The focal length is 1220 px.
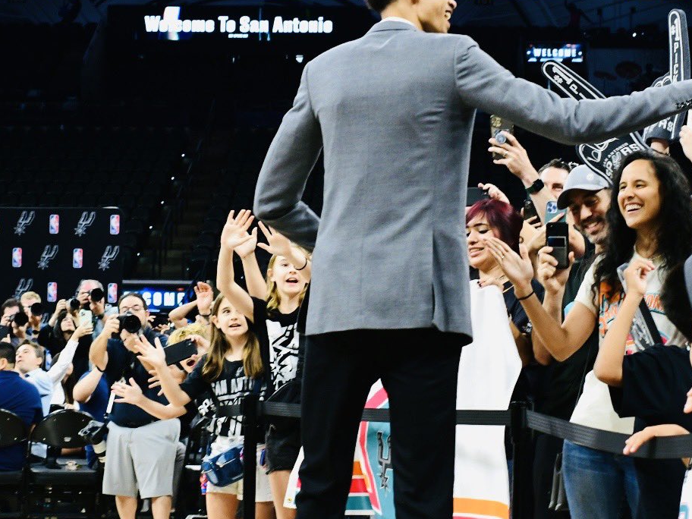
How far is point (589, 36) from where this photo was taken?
21030 mm

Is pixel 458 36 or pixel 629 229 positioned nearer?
pixel 458 36

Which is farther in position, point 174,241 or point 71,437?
point 174,241

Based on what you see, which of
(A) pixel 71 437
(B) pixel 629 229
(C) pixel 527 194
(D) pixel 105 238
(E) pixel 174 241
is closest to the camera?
(B) pixel 629 229

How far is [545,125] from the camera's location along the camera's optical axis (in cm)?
241

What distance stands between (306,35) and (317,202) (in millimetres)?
4744

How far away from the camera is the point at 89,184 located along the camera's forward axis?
1944 centimetres

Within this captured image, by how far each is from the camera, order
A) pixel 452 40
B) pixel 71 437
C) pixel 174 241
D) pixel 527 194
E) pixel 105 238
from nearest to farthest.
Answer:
pixel 452 40 < pixel 527 194 < pixel 71 437 < pixel 105 238 < pixel 174 241

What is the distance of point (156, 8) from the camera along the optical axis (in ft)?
72.5

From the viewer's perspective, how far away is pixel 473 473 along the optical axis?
11.9ft

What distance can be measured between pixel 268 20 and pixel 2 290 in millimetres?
9545

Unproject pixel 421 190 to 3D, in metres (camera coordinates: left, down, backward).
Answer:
(-0.15, -0.14, -2.47)

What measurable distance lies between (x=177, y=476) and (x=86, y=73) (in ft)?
50.7

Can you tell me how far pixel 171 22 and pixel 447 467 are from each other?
20.3 metres

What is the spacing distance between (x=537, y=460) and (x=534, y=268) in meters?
0.80

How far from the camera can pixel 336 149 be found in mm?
2540

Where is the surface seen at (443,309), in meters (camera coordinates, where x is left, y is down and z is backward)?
(-0.20, 0.10, -2.44)

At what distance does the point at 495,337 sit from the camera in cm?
382

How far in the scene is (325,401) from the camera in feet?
8.38

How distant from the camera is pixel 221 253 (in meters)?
4.38

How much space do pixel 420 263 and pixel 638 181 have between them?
1205 mm

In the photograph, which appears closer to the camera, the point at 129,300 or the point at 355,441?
the point at 355,441

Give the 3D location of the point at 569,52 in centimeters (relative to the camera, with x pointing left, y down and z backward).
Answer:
(-381, -353, -2045)
